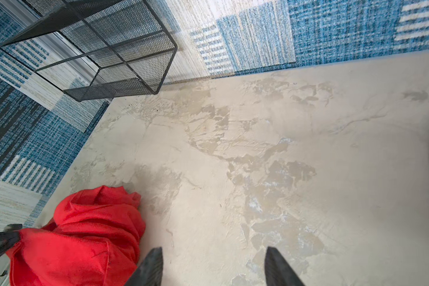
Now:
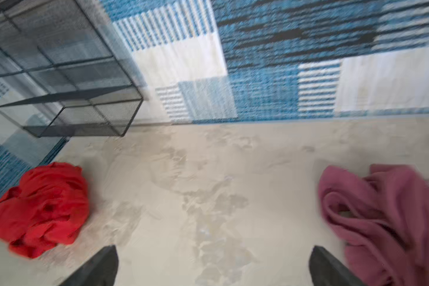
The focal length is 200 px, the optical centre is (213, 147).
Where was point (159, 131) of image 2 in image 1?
[197, 88]
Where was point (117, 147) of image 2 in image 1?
[154, 108]
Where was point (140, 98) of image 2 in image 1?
[174, 47]
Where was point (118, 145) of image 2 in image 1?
[155, 105]
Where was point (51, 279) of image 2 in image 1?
hidden
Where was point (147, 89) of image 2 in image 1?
[181, 35]
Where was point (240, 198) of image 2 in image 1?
[303, 166]
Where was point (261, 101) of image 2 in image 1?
[335, 32]
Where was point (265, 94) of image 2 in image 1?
[342, 20]
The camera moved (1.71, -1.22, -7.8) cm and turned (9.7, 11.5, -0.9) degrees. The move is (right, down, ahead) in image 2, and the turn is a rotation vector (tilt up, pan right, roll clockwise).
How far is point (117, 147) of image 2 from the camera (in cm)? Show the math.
Same point in image 1: (154, 108)
Lens distortion: small
Without the rotation = (154, 108) rotated by (-9.7, -11.5, 0.9) degrees = (109, 139)
Disparity in x = 109 - 117 = -8 px, too small to triangulate
Depth: about 57.0 cm
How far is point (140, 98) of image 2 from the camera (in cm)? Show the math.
Same point in image 1: (174, 47)
Lens distortion: small, but non-square pixels can throw off triangulation
Depth: about 51.6 cm
